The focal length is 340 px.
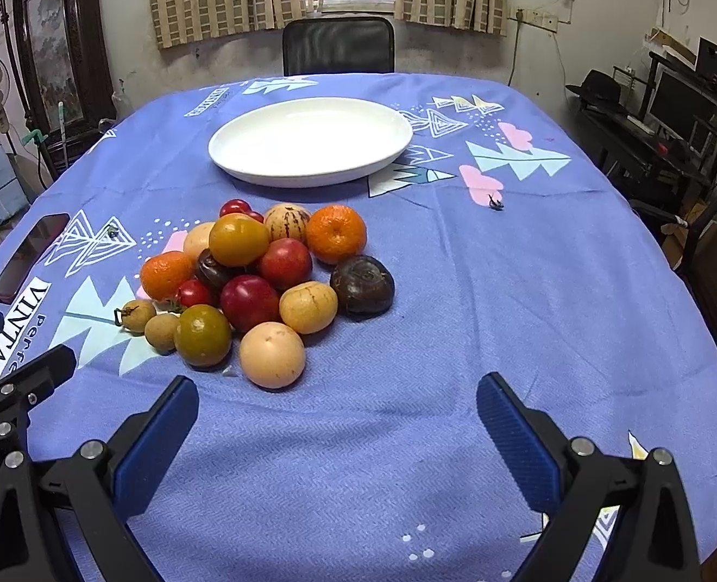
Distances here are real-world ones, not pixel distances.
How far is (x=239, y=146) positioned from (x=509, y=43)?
1437 mm

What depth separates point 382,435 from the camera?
0.579 feet

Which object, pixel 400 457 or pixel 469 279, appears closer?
pixel 400 457

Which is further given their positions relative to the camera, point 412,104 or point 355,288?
point 412,104

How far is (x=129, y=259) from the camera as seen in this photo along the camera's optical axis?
275 millimetres

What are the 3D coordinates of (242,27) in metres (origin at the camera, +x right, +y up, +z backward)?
(-0.452, 1.064, -0.977)

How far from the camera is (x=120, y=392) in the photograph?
18.4 centimetres

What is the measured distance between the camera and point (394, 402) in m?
0.191

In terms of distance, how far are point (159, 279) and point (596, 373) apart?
0.333 m

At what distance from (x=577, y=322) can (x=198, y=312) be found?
280 mm

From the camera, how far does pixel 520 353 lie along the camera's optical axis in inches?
8.35

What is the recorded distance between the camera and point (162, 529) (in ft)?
0.416

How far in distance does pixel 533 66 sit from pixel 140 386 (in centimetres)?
177.0

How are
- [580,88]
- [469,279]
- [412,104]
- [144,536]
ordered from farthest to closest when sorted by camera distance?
[580,88], [412,104], [469,279], [144,536]

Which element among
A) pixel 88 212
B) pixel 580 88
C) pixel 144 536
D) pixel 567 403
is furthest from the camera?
pixel 580 88

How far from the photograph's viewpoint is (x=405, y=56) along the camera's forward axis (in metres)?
1.216

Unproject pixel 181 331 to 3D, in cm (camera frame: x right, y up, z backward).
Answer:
(-11.1, -2.7, -18.9)

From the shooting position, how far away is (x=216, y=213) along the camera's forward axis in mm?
317

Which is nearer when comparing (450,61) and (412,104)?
(412,104)

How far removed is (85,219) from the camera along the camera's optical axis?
1.022ft

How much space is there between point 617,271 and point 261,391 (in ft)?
1.083

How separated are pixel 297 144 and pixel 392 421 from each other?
366 millimetres

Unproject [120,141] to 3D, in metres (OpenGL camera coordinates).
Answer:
(-0.448, 0.284, -0.468)
